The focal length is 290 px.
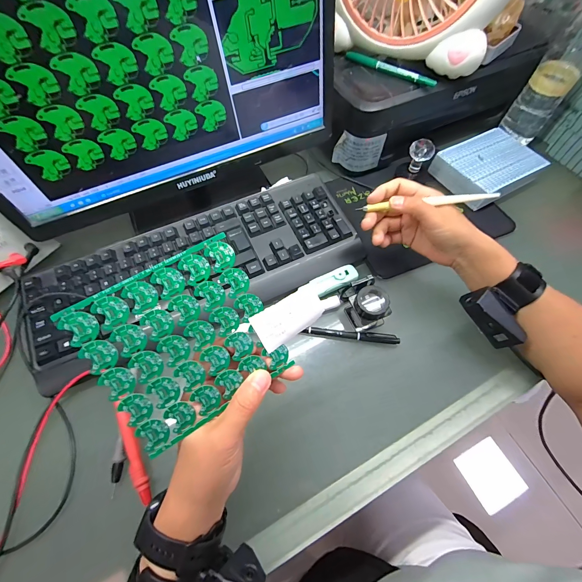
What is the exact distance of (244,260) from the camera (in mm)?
381

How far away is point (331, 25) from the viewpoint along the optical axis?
340 mm

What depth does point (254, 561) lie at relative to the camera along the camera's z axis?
0.218 m

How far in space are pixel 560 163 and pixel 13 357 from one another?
88.8 cm

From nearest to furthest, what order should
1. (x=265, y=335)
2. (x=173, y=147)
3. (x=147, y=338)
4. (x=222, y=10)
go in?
(x=147, y=338)
(x=265, y=335)
(x=222, y=10)
(x=173, y=147)

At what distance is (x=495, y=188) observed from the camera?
1.422 ft

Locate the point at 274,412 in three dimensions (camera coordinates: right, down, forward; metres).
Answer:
(-0.019, 0.137, 0.322)

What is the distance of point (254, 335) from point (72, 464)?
25.9 cm

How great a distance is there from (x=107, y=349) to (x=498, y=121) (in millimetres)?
698

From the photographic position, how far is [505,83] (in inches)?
19.54

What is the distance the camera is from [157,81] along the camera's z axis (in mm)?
306

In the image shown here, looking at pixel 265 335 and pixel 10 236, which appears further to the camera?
pixel 10 236

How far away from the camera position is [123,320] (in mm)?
193

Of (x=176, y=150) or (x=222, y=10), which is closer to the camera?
(x=222, y=10)

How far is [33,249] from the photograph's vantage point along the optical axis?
0.384 metres

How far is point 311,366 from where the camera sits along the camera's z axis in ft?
1.137

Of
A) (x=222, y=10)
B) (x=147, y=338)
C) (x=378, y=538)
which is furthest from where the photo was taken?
(x=378, y=538)

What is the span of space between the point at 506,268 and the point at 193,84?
40.4cm

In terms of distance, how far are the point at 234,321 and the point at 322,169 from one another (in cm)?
39.4

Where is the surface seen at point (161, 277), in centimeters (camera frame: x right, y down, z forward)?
(-9.0, -0.9, 20.0)

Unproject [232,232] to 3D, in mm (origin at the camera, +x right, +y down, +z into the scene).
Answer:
(-81, -81, 397)

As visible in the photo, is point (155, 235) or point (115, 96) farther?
point (155, 235)

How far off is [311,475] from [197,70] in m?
0.455
